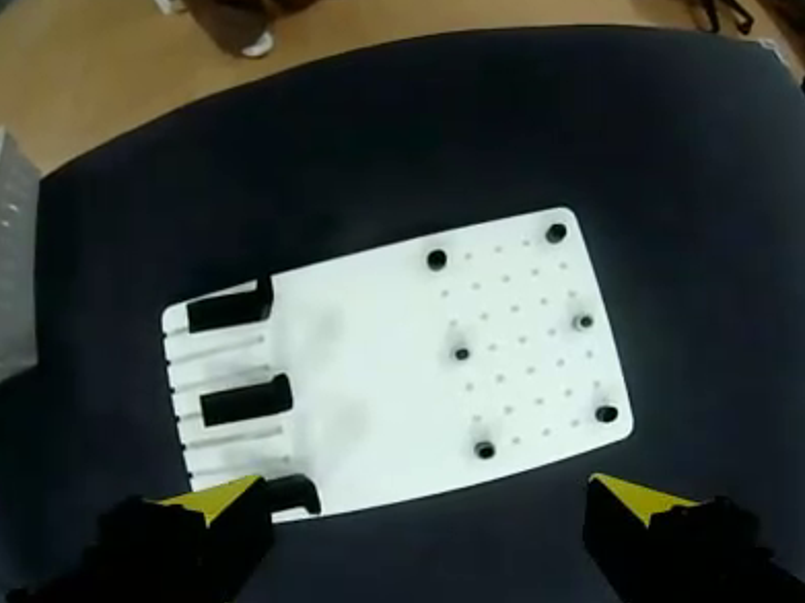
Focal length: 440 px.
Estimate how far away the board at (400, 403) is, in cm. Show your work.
Real size ~ 16.0 cm
Edges: (362, 251), (424, 496)
Apparent size = sqrt((424 - 362)**2 + (496 - 251)**2) = 253 px
Depth = focal length * real size / apparent size = 440 * 16.0 / 253 = 27.8 cm
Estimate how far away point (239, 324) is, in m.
0.255
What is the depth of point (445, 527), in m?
0.257
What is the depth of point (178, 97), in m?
1.155
